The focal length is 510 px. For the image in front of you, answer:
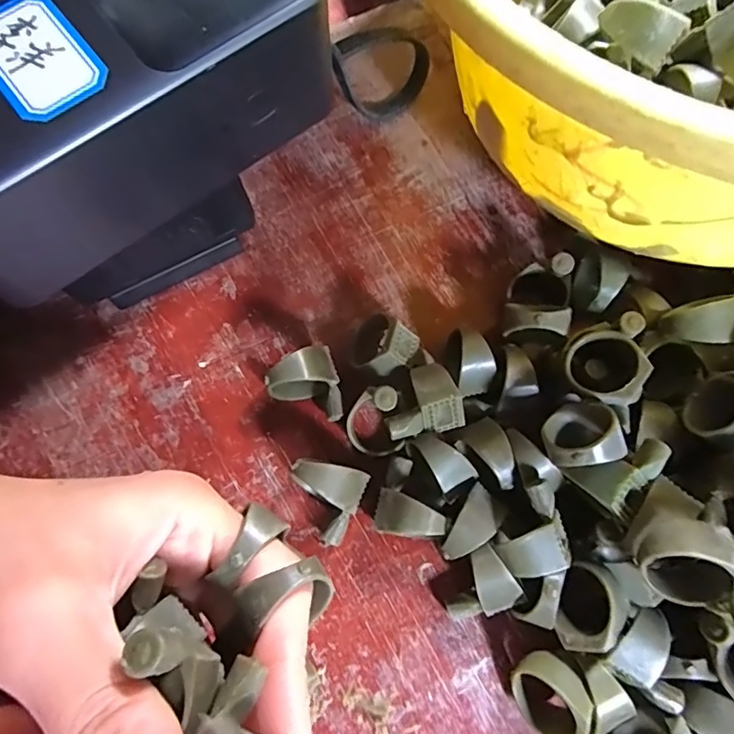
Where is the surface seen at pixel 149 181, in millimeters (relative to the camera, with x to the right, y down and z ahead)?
(-65, -56, 153)

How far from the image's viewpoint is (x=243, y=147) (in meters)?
0.17

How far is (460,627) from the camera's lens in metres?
0.19

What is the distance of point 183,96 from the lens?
0.444 ft

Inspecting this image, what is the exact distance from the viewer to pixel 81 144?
0.417ft

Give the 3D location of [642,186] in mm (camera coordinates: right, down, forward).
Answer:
(79, -52, 146)

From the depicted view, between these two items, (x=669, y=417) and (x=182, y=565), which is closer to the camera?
(x=182, y=565)

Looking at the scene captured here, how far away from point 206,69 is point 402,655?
19.7cm

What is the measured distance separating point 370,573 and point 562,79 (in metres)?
0.17

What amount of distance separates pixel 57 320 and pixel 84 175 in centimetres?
10.1

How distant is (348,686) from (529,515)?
89 mm

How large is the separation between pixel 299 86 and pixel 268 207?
0.250ft

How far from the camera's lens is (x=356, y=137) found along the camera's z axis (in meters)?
0.24

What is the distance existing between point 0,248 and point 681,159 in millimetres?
172

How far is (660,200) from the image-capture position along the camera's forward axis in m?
0.15

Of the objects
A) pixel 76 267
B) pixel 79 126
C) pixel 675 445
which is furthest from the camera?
pixel 675 445

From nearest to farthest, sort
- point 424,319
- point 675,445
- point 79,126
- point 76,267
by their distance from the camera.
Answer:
point 79,126 < point 76,267 < point 675,445 < point 424,319

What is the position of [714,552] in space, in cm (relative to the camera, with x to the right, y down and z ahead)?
(9.9, 5.3, 14.5)

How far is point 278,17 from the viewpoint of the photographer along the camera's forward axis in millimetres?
137

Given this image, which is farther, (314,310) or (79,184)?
(314,310)

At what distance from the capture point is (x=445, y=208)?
0.23 m

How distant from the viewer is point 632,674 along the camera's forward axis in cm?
16.4

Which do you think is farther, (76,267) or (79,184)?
(76,267)
